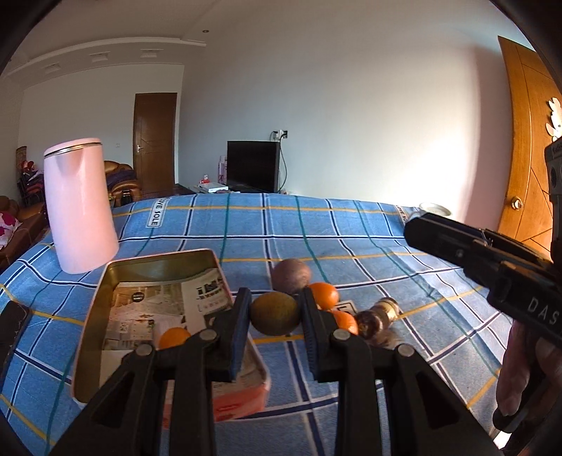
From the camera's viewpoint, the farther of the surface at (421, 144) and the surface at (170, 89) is the surface at (170, 89).
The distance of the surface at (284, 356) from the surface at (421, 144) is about 4.3 feet.
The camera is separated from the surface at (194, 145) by 10.3 feet.
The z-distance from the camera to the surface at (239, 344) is 0.3 feet.
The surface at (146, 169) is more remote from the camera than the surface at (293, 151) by 6.1 feet.
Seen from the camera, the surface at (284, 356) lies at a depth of 0.6 feet.
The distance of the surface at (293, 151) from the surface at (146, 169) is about 10.9 feet.
